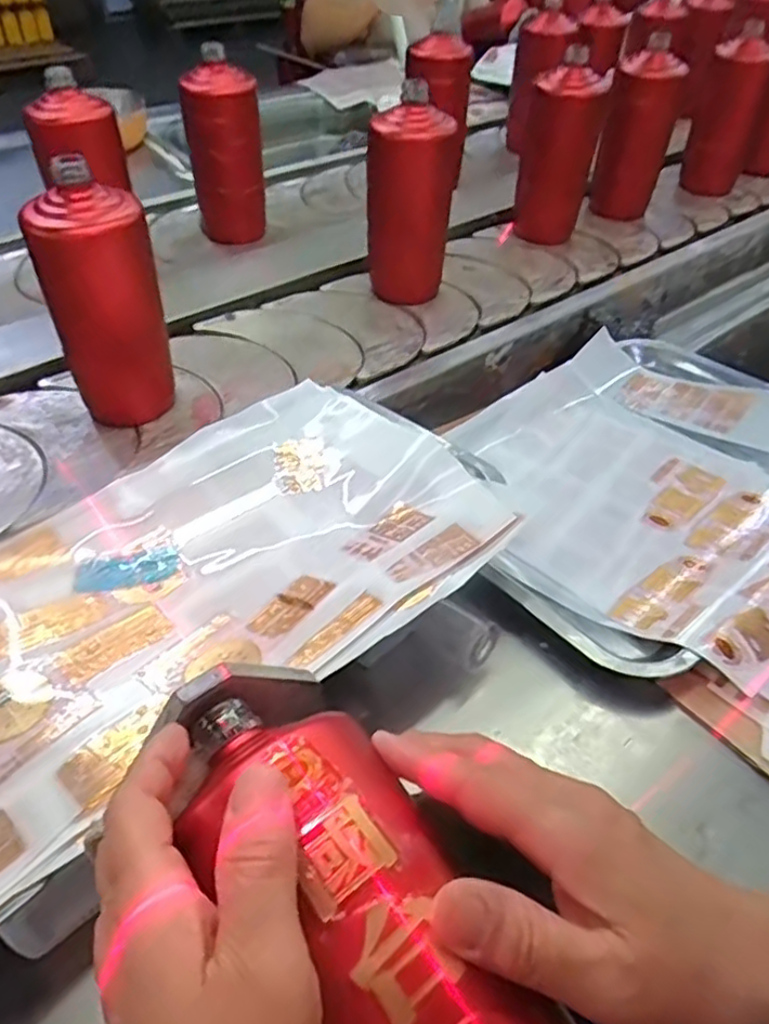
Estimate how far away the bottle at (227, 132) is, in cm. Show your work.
Edge pixels: (212, 41), (235, 245)
True size ~ 22.8 cm
Size in the image = sqrt((235 - 212)**2 + (245 - 41)**2) = 205 px
Focal length ~ 700 px
Depth = focal length * true size / size in the image = 700 * 22.8 / 205 = 77.9 cm
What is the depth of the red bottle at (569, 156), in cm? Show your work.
Edge pixels: (579, 42), (539, 245)
True size ~ 23.7 cm
Size in the image = sqrt((579 - 539)**2 + (245 - 42)**2) = 207 px
Depth = focal length * true size / size in the image = 700 * 23.7 / 207 = 80.1 cm
